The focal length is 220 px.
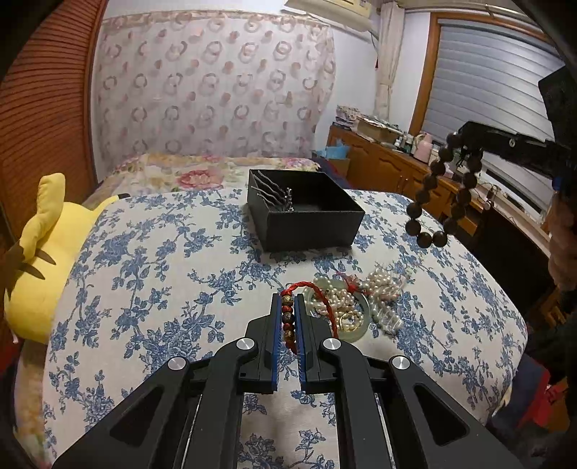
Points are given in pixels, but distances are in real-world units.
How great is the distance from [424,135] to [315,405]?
6.273ft

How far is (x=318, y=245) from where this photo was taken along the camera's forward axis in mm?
285

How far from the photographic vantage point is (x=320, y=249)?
288mm

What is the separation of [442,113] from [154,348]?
226.5 cm

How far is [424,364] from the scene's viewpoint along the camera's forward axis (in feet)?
0.557

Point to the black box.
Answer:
[307,211]

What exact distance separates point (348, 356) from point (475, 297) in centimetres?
34.2

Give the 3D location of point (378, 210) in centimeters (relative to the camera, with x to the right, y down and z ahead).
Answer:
(18.2, -7.1, 41.9)

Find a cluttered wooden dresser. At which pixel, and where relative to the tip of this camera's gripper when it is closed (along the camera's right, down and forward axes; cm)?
(390, 159), offset (79.2, -70.6, 138.0)

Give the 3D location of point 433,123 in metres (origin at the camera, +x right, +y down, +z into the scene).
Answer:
(1.308, -1.096, 1.464)

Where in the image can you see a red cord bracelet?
[289,318]

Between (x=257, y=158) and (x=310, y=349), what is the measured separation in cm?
147.5

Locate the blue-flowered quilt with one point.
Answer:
(162,289)

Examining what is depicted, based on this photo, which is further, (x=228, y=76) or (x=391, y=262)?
(x=228, y=76)

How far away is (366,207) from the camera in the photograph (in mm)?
418

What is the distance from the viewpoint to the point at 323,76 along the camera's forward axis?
1723 mm

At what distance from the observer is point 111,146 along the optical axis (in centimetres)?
142.0

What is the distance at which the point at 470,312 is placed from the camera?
0.759 ft

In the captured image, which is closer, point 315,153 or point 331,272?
point 331,272

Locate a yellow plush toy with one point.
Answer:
(40,253)

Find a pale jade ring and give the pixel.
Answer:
(362, 325)

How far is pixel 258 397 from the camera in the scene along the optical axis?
0.449 ft

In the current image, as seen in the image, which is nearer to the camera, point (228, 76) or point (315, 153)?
point (228, 76)
